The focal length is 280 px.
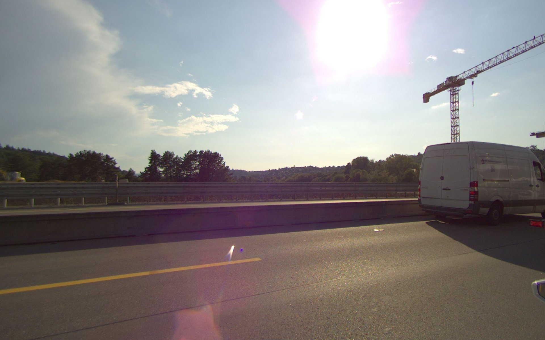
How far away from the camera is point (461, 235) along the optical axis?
6.82 metres

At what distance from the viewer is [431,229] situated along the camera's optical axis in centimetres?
752

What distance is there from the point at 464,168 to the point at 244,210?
665 centimetres

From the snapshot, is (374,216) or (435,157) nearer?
(435,157)

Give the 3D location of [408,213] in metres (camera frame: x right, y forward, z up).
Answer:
(5.06, 10.55, -1.51)

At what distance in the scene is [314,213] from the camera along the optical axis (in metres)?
8.84

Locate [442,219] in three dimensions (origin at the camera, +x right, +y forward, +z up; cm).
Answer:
(564, 936, -153)

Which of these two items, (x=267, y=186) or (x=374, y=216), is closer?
(x=374, y=216)

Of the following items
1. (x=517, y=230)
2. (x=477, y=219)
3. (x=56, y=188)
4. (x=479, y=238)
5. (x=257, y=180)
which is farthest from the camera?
(x=257, y=180)

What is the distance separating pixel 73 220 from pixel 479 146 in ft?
37.6

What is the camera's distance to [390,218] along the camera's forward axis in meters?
9.28

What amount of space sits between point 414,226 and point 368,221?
128 centimetres

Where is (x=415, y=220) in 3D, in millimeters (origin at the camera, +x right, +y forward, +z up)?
(4631, 9162, -1525)

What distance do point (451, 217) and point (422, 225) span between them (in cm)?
240

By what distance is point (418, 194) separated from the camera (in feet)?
30.8

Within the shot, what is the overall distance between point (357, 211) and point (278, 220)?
305 cm

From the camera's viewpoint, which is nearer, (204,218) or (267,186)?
(204,218)

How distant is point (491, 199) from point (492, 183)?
1.68 feet

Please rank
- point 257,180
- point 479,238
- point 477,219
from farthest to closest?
point 257,180, point 477,219, point 479,238

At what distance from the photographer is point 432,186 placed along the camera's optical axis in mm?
8917

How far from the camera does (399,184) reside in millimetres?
22284

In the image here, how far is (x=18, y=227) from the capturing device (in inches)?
226

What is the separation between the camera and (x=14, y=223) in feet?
18.9
